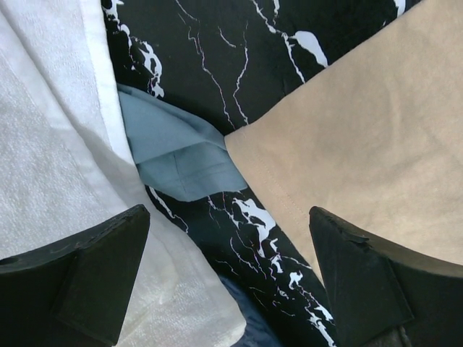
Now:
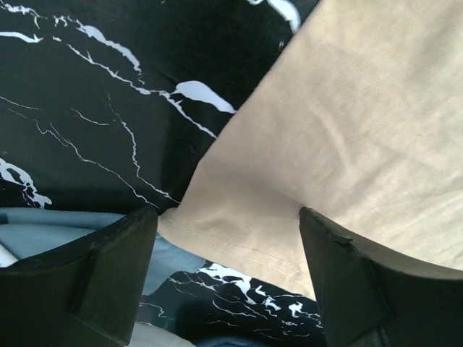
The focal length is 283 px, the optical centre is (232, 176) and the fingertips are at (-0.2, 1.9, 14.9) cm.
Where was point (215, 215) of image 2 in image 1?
[274, 147]
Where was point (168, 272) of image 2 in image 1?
[211, 190]
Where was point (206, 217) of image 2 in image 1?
[267, 145]
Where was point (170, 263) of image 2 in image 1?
[218, 179]
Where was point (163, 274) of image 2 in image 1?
[206, 189]
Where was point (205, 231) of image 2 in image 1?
[261, 156]
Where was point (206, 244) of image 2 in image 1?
[255, 170]
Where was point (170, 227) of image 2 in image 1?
[238, 139]
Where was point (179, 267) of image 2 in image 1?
[224, 185]
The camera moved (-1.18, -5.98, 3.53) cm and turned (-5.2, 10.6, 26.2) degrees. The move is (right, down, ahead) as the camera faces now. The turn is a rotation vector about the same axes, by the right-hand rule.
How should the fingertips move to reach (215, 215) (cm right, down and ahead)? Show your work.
In image 1: (274, 147)
Lens distortion: small
Corrected for the turn = (274, 147) rotated by (5.2, -10.6, -26.2) degrees = (200, 118)
Disparity in y = 118 - 215 = -97 px
Pixels from centre = 118 - 176 = -58 px
Depth = (focal length × move down - pixels from centre × move ahead) / disparity = (283 × (-5.98) - (-58) × 3.53) / (-97) = (-1692.34 - (-204.74)) / (-97) = -1487.6 / (-97) = 15.3 cm
Right of the camera = (x - centre x) × depth / focal length = (215 - 232) × 15.3 / 283 = -0.9 cm
Down from the camera = (y - centre y) × depth / focal length = (215 - 176) × 15.3 / 283 = 2.1 cm
Offset = (right, down, depth) - fingertips = (-0.9, 2.1, 15.3) - (-0.2, 1.9, 14.9) = (-0.7, 0.2, 0.4) cm
If I closed now, would that point be between the fingertips? yes
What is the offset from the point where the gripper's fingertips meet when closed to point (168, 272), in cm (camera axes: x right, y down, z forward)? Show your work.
In image 1: (211, 190)
Lens distortion: small
Corrected for the turn = (211, 190) rotated by (5.2, -10.6, -26.2) degrees = (162, 185)
Disparity in y = 185 - 272 = -87 px
Pixels from centre = 185 - 176 = 9 px
Depth = (focal length × move down - pixels from centre × move ahead) / disparity = (283 × (-5.98) - 9 × 3.53) / (-87) = (-1692.34 - 31.77) / (-87) = -1724.11 / (-87) = 19.8 cm
Right of the camera = (x - centre x) × depth / focal length = (168 - 232) × 19.8 / 283 = -4.5 cm
Down from the camera = (y - centre y) × depth / focal length = (272 - 176) × 19.8 / 283 = 6.7 cm
Offset = (right, down, depth) - fingertips = (-4.5, 6.7, 19.8) - (-0.2, 1.9, 14.9) = (-4.3, 4.8, 4.9) cm
If I closed now, would that point be between the fingertips? no
